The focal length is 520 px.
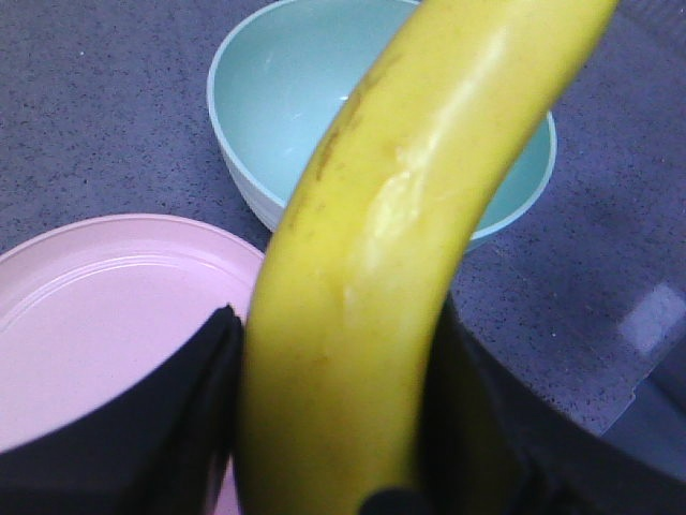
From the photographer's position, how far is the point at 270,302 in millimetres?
103

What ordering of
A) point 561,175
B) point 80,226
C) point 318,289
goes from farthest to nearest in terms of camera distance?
point 561,175, point 80,226, point 318,289

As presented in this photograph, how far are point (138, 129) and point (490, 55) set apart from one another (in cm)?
33.7

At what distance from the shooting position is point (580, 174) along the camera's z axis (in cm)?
43.1

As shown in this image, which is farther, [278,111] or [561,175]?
[561,175]

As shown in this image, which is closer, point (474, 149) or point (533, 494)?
point (533, 494)

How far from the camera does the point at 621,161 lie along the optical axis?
17.59 inches

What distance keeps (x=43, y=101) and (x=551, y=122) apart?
1.145 feet

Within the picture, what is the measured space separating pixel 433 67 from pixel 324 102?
29.4cm

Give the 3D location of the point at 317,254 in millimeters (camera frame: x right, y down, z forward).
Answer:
(-5, 4, 99)

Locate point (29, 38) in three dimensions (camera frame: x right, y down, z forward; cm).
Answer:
(-24.8, -15.4, 41.8)

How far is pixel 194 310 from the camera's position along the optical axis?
0.31 meters

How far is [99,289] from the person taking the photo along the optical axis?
0.30m

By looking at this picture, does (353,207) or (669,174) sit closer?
(353,207)

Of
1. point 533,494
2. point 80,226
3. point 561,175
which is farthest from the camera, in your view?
point 561,175

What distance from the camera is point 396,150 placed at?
0.324 feet

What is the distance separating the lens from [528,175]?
30.3 centimetres

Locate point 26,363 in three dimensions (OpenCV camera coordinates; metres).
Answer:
(-0.166, 0.067, 0.277)

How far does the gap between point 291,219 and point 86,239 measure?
0.24m

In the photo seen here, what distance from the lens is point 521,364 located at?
32.9 centimetres

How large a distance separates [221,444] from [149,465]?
36 mm

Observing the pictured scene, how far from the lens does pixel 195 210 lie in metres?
0.35

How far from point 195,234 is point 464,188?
243 millimetres
